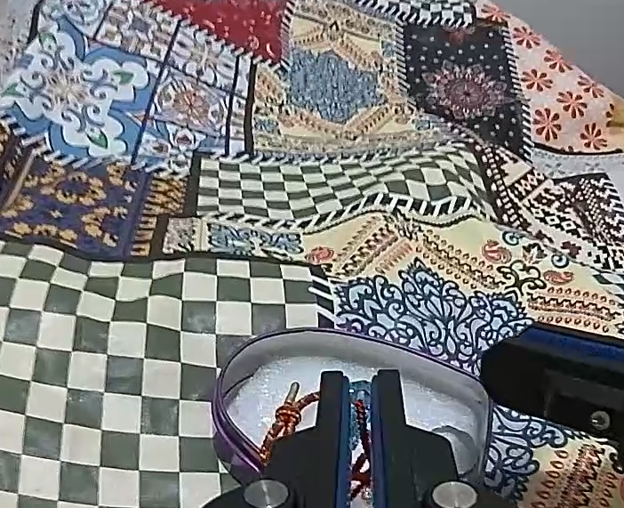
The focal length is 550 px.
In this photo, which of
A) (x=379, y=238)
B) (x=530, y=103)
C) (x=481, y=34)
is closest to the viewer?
(x=379, y=238)

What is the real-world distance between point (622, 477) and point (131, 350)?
0.658 feet

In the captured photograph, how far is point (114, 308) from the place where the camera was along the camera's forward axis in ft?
0.707

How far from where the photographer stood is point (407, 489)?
3.20 inches

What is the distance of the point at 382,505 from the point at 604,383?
63 millimetres

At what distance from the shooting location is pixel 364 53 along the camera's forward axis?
59.5 cm

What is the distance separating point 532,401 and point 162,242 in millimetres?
194

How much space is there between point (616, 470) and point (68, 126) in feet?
1.256

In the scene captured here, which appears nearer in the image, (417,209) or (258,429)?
(258,429)

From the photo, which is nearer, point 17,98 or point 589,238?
point 17,98

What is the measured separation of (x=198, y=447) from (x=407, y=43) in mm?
561

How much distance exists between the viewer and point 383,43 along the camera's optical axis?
612 mm

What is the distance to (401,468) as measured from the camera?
0.282ft

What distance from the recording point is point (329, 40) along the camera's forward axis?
0.588 metres

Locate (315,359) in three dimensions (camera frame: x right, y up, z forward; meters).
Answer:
(0.001, -0.038, 0.197)

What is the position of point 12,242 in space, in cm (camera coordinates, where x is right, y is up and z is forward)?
(-14.0, 0.5, 22.8)

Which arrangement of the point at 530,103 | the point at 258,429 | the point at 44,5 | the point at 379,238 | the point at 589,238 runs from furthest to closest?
the point at 530,103
the point at 44,5
the point at 589,238
the point at 379,238
the point at 258,429

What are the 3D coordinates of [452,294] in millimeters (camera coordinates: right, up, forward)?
(70, -21, 269)

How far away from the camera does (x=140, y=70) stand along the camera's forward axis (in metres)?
0.419

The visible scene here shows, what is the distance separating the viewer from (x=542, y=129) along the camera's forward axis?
56.8cm

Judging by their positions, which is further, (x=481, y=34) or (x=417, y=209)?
(x=481, y=34)

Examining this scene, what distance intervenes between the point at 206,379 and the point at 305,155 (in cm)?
24.7

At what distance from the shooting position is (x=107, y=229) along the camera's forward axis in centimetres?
26.7
